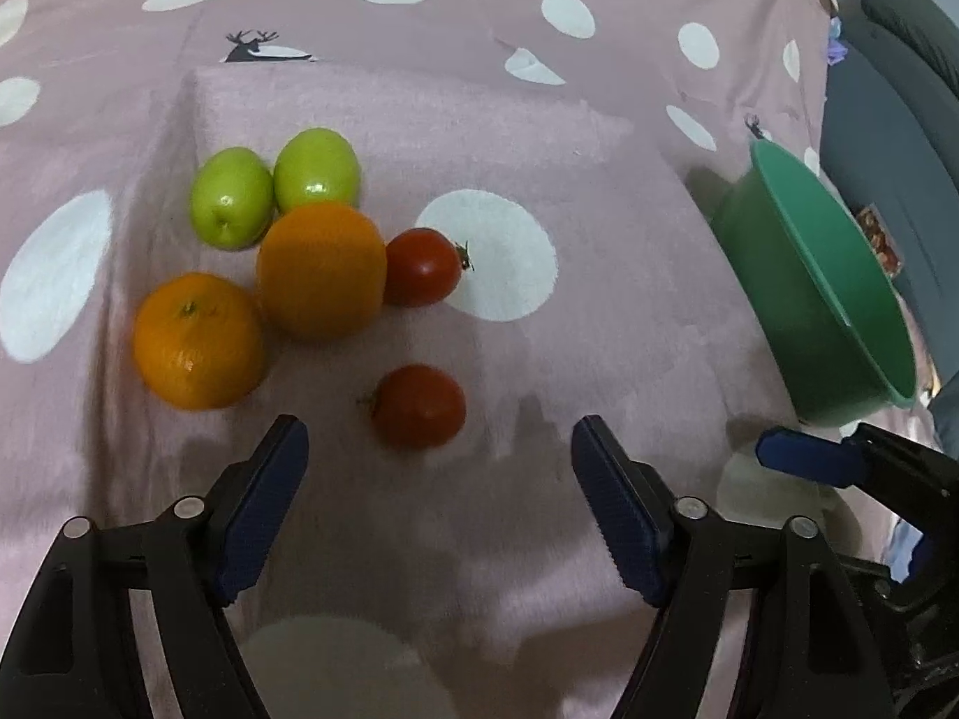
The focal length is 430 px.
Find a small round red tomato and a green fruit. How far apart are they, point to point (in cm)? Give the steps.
Small round red tomato: at (418, 407), depth ~ 12.6 cm
Green fruit: at (232, 189), depth ~ 14.0 cm
Difference in the image plane ~ 10.0 cm
Depth difference = 14.0 - 12.6 = 1.4 cm
Straight-line distance = sqrt(difference in the image plane**2 + depth difference**2) = sqrt(10.0**2 + 1.4**2) = 10.1 cm
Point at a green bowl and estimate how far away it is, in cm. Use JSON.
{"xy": [779, 240], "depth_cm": 16.3}
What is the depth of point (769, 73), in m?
0.407
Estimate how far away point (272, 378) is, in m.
0.137
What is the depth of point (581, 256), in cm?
20.0
